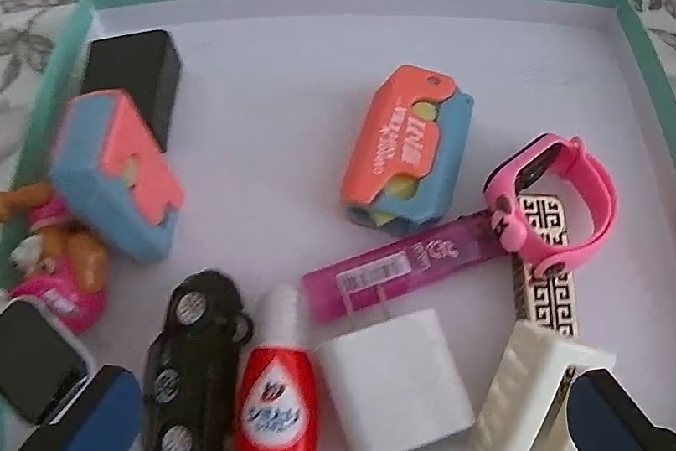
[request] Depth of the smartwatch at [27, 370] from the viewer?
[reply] It's 13.5 centimetres away.
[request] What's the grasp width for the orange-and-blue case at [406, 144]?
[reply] About 4.2 centimetres, judging by the image.
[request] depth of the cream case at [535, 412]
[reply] The depth is 14.2 centimetres.
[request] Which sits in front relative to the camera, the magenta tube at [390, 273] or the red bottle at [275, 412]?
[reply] The red bottle is closer.
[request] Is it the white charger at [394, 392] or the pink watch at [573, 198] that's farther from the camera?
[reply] I'd go with the pink watch.
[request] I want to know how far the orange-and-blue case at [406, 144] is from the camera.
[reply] That's 19.8 centimetres.
